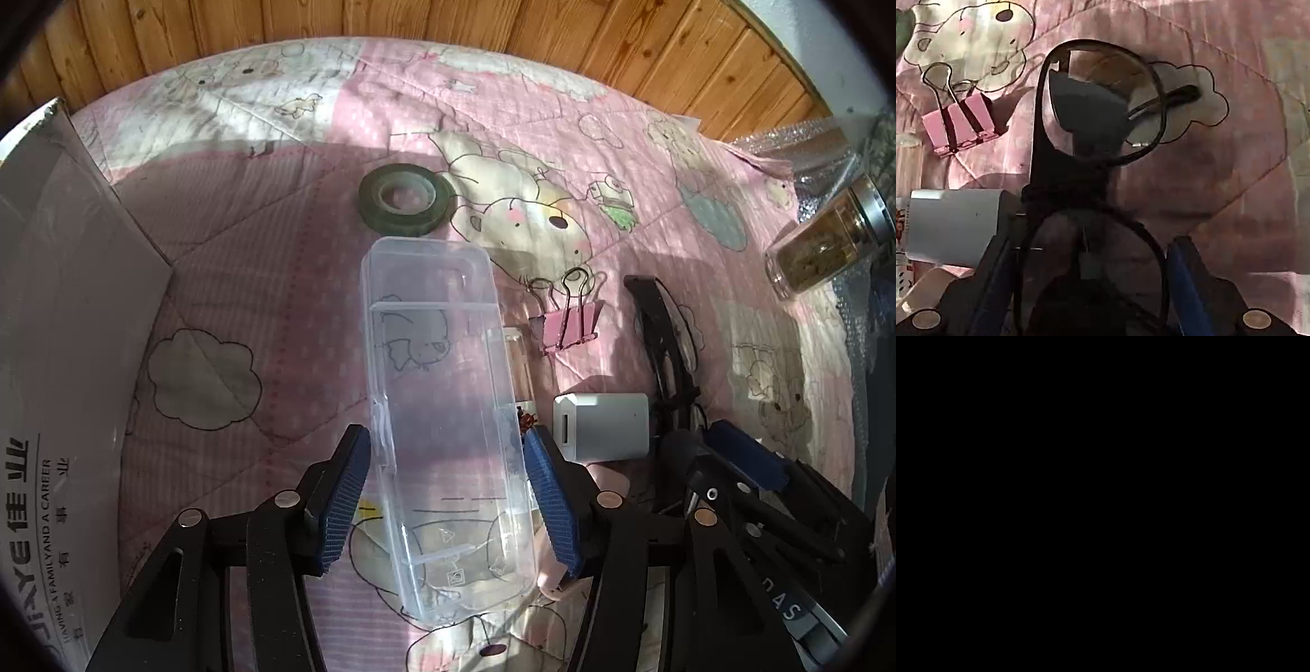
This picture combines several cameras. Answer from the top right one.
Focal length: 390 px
depth of the point at (x=1095, y=321)
Answer in a sentence. The point at (x=1095, y=321) appears at a camera distance of 13.1 cm.
How far is the pink clip at (x=961, y=124) from me, looking through this camera? Answer in a sentence. The image puts the pink clip at (x=961, y=124) at a depth of 16.8 cm.
Tell me the distance from the viewpoint to the white adapter at (x=959, y=229). Answer in a sentence. The range from the camera to the white adapter at (x=959, y=229) is 13.7 cm.
camera to the point at (x=1079, y=333) distance pls
Answer in a sentence. By my estimate, the point at (x=1079, y=333) is 13.1 cm from the camera.
